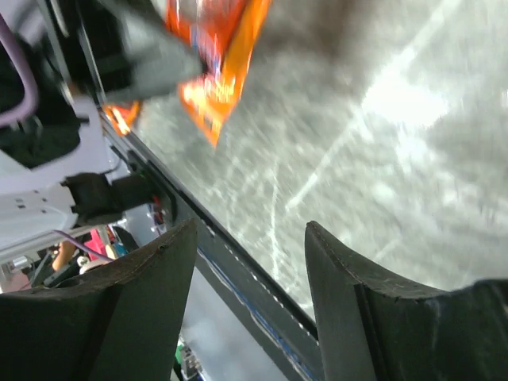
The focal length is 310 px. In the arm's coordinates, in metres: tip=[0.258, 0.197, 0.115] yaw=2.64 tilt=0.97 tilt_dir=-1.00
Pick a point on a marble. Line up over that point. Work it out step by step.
Marble: at (366, 130)
Where the gripper would land: (375, 173)
Gap right in the image ≈ -0.010 m
Gap up in the image ≈ 0.026 m
Image right, in the arm's axes = (cos(yaw), sin(yaw)) = (cos(2.64), sin(2.64)) = (-0.877, 0.481)
Image up, in the arm's axes = (-sin(yaw), cos(yaw)) = (-0.481, -0.877)
Move = gap right × image right + gap up × image up = -0.010 × (-0.877, 0.481) + 0.026 × (-0.481, -0.877) = (-0.004, -0.028) m
New position = tip + move = (0.258, 0.197) + (-0.004, -0.028) = (0.254, 0.169) m
Length of the move = √((-0.004)² + (-0.028)²) = 0.028 m
Already lined up (within 0.02 m)? 0.028 ≥ 0.02, so no
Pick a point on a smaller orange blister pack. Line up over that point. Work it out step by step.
Smaller orange blister pack: at (221, 29)
Where the gripper would land: (375, 173)
Gap right in the image ≈ -0.056 m
Gap up in the image ≈ 0.084 m
Image right, in the arm's axes = (cos(yaw), sin(yaw)) = (cos(2.64), sin(2.64)) = (-0.877, 0.481)
Image up, in the arm's axes = (-sin(yaw), cos(yaw)) = (-0.481, -0.877)
Move = gap right × image right + gap up × image up = -0.056 × (-0.877, 0.481) + 0.084 × (-0.481, -0.877) = (0.009, -0.101) m
New position = tip + move = (0.258, 0.197) + (0.009, -0.101) = (0.267, 0.096) m
Length of the move = √(0.009² + (-0.101)²) = 0.101 m
Already lined up (within 0.02 m)? 0.101 ≥ 0.02, so no
